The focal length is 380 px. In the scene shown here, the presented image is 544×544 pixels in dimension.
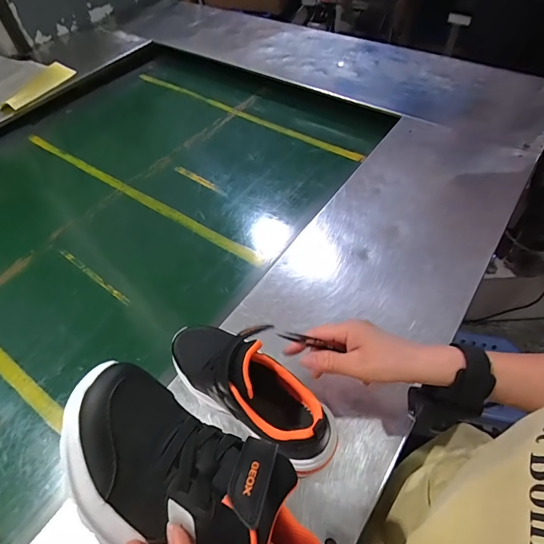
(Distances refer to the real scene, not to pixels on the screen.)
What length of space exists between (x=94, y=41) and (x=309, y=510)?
52.54 inches

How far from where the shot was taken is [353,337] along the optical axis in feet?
1.239

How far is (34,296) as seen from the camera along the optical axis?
60.3 cm

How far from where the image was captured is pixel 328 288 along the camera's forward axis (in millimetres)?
571

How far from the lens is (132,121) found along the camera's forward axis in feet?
4.628

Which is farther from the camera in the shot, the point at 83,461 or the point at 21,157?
the point at 21,157

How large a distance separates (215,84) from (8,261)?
0.724m

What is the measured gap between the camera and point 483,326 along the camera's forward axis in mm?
1211

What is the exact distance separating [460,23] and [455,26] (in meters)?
0.016

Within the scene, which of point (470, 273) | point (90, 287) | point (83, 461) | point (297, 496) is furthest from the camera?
point (90, 287)

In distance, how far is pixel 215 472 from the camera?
0.843ft

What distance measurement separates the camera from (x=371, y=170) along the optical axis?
0.702m

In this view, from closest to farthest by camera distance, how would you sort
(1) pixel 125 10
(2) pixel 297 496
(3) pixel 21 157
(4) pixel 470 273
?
1. (2) pixel 297 496
2. (4) pixel 470 273
3. (3) pixel 21 157
4. (1) pixel 125 10

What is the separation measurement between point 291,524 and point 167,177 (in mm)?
635

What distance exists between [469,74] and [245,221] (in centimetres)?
59.1

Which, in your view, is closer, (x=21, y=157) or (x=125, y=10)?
(x=21, y=157)

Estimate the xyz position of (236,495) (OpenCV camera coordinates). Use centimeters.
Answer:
(-2.0, 12.7, 21.7)

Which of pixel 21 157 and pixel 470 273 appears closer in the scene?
pixel 470 273

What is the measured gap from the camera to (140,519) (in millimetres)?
247

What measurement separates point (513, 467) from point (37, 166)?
1168 mm

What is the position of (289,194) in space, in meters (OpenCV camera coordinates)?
(0.033, -0.150, 0.743)

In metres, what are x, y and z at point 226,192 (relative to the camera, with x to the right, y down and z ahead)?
(-0.087, -0.153, 0.739)

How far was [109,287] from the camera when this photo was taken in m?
0.603
